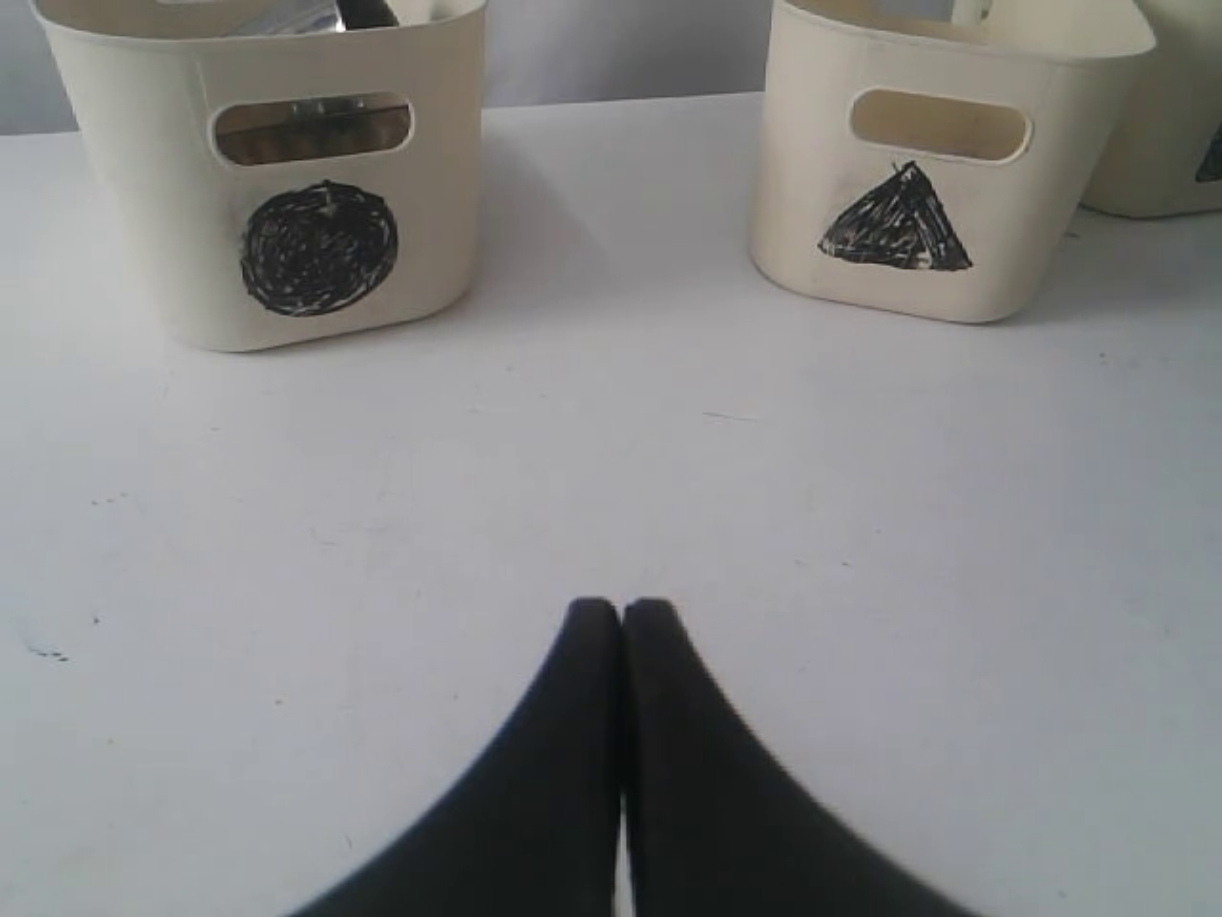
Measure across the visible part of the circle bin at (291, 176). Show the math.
Actual span ~ 15.1 cm
Opposite edges: (100, 175), (478, 175)
Span in the image = 478 - 100 = 378 px
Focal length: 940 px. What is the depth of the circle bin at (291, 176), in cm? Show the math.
Depth = focal length * actual span / span in the image = 940 * 15.1 / 378 = 37.6 cm
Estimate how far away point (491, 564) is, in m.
0.333
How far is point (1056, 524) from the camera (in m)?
0.375
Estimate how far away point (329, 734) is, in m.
0.273
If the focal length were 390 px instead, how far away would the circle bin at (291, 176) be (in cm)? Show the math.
Depth = focal length * actual span / span in the image = 390 * 15.1 / 378 = 15.6 cm
